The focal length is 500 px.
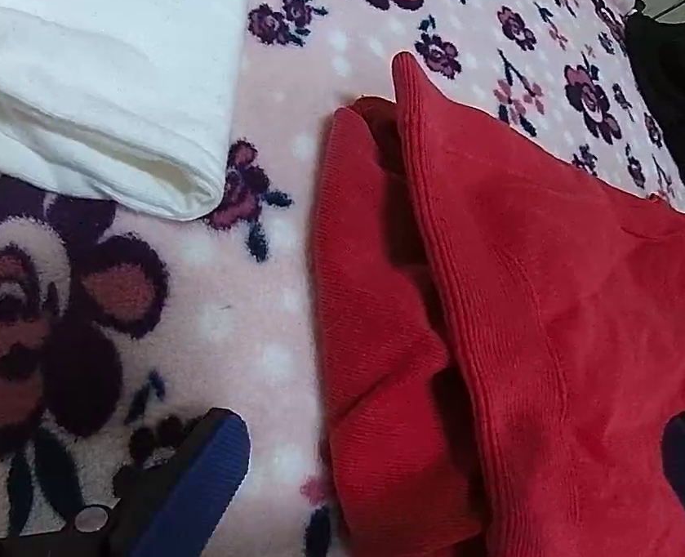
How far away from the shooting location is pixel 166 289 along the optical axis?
13.2 cm

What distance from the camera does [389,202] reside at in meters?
0.163

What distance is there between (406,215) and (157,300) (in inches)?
3.27

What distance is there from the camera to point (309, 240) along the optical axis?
16.1 centimetres

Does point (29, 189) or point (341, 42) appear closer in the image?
point (29, 189)

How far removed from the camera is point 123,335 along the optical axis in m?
0.122

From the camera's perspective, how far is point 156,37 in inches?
5.00

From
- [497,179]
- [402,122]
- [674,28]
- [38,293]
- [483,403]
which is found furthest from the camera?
[674,28]

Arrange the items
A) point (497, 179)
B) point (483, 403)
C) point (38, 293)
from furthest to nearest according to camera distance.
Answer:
point (497, 179) → point (483, 403) → point (38, 293)

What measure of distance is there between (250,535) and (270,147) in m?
0.118

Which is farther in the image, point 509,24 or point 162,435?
point 509,24

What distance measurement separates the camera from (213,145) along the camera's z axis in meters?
0.132

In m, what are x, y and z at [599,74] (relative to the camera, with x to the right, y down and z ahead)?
(0.204, -0.170, 0.348)

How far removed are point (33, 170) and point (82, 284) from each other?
0.110 feet

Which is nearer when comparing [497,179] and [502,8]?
[497,179]

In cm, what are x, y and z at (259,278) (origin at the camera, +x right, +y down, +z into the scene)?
(-2.5, 0.0, 14.8)

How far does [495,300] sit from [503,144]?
0.085 meters

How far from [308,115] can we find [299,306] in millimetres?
70

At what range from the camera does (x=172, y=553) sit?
0.262 feet

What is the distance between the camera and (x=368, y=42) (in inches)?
8.01

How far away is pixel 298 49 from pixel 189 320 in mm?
112

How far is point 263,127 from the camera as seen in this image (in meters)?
0.163

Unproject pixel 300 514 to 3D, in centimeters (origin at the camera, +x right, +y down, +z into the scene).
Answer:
(-1.4, 6.6, 13.2)
